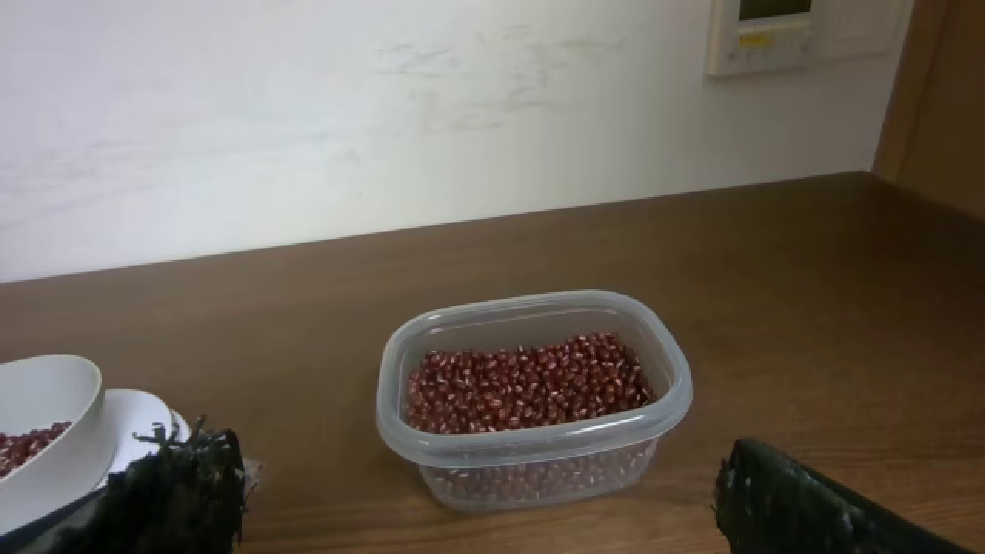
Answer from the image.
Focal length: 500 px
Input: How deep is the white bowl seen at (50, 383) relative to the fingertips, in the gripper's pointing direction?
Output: 16.9 cm
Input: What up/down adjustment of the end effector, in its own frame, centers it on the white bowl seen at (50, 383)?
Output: Down by 11.0 cm
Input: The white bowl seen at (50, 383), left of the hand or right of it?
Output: Left
